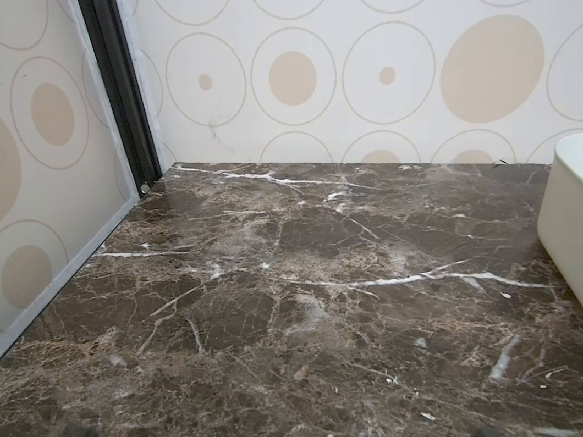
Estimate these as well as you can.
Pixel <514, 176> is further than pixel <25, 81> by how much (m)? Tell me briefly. 0.071 m more distance.
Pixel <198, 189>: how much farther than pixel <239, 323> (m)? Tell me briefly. 0.176 m more distance.
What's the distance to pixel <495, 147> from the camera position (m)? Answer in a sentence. I'd say 0.464 m.
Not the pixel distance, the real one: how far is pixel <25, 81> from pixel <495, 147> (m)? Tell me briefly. About 0.517 m apart.
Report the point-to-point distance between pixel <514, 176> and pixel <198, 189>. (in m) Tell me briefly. Straight line: 0.363 m.
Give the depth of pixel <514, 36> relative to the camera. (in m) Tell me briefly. Close to 0.411 m.
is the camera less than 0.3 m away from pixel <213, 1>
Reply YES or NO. NO
